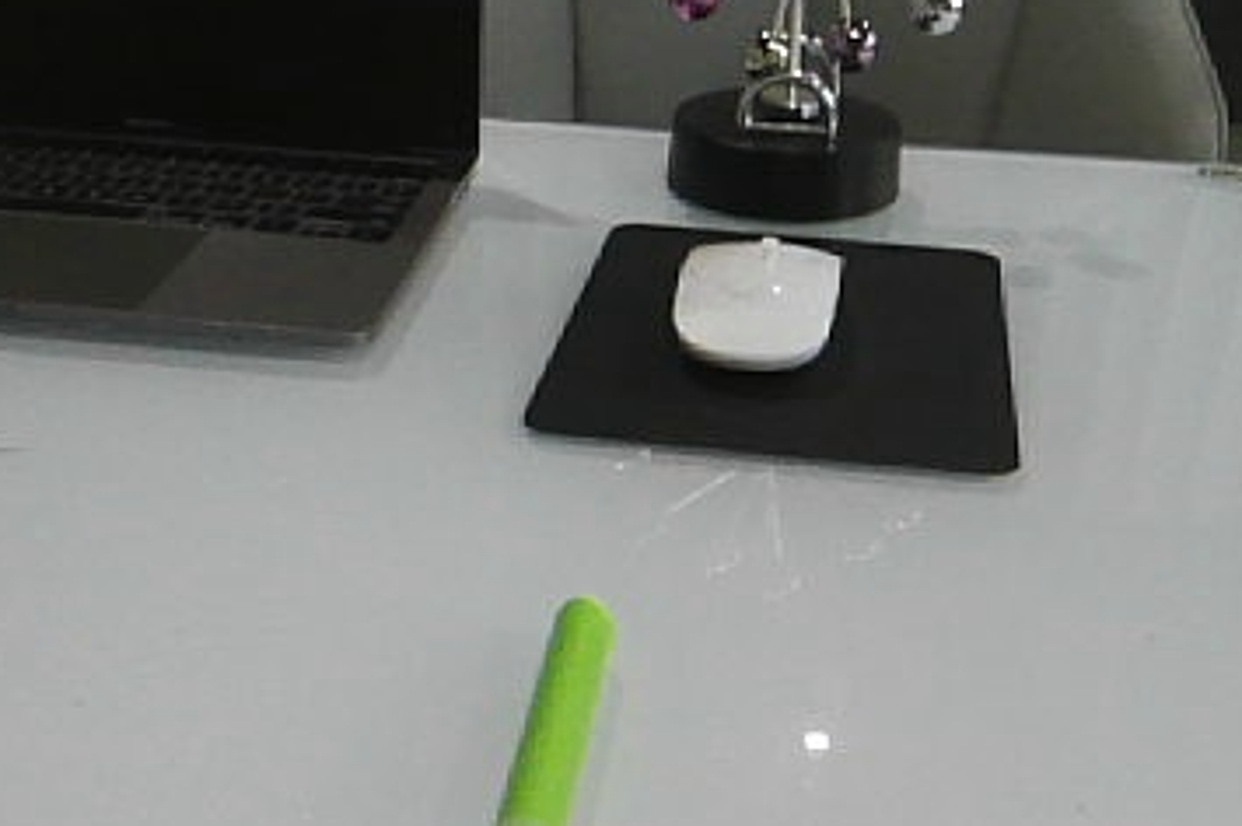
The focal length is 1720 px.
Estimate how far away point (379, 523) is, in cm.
51.6
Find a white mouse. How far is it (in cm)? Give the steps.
Pixel: (757, 302)
Endpoints: (673, 304), (834, 304)
Span in the image = 834 - 673 = 161 px
Actual span ≈ 5.7 cm
Distance = focal length × actual span / span in the image = 1720 × 5.7 / 161 = 60.9 cm
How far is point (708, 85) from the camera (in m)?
1.02
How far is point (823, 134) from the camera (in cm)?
76.2
